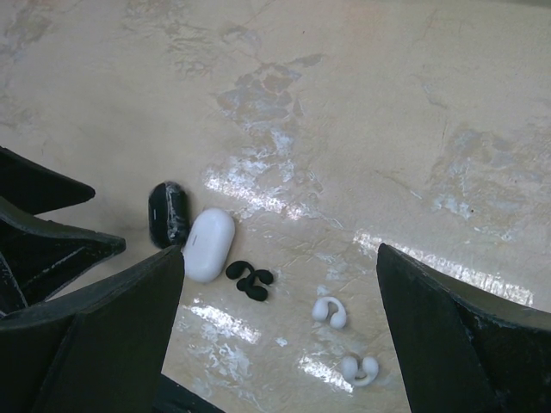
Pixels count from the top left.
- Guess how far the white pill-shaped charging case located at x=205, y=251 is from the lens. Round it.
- Approximately 29 cm
